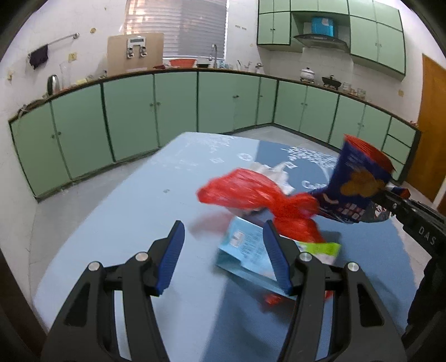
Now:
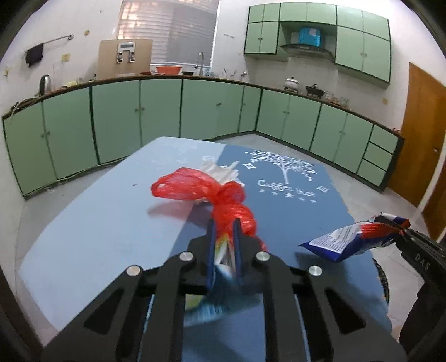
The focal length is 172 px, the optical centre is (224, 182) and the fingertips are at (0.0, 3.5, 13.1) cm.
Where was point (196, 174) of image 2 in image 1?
[257, 178]
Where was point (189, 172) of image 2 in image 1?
[249, 175]
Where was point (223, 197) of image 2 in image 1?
[293, 207]
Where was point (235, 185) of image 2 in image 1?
[308, 195]
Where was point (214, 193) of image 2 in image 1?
[279, 202]
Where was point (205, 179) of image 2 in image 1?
[268, 185]
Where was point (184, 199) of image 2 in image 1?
[238, 207]
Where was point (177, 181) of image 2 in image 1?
[232, 186]
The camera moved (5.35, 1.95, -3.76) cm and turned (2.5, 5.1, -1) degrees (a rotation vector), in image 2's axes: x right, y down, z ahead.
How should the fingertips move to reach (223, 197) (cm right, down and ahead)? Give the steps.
In image 1: (293, 207)
Lens distortion: small
Without the rotation = (293, 207) rotated by (-2.5, -5.1, 1) degrees = (276, 215)
Parallax in x = 276 - 223 = 53 px
Pixels from centre = 276 - 224 = 52 px
Depth = (focal length * move right - pixels from centre * move ahead) / parallax = (172 * 5.35 - 52 * (-3.76)) / 53 = (920.2 - (-195.52)) / 53 = 1115.72 / 53 = 21.1 cm
Right of the camera = (x - centre x) * depth / focal length = (223 - 224) * 21.1 / 172 = -0.1 cm
Down from the camera = (y - centre y) * depth / focal length = (197 - 182) * 21.1 / 172 = 1.8 cm
From the fingertips = (right, down, depth) - fingertips = (-0.1, 1.8, 21.1) - (0.0, 3.5, 13.1) = (-0.1, -1.7, 8.0) cm
Would the fingertips close on that exact spot? no
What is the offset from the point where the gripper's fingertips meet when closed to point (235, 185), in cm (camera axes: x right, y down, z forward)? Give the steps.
In image 1: (308, 195)
Lens distortion: too large to triangulate
Depth ≈ 22.0 cm
Right of the camera = (x - centre x) * depth / focal length = (235 - 224) * 22.0 / 172 = 1.4 cm
Down from the camera = (y - centre y) * depth / focal length = (185 - 182) * 22.0 / 172 = 0.4 cm
From the fingertips = (right, down, depth) - fingertips = (1.4, 0.4, 22.0) - (0.0, 3.5, 13.1) = (1.4, -3.1, 8.9) cm
Would the fingertips close on that exact spot? no
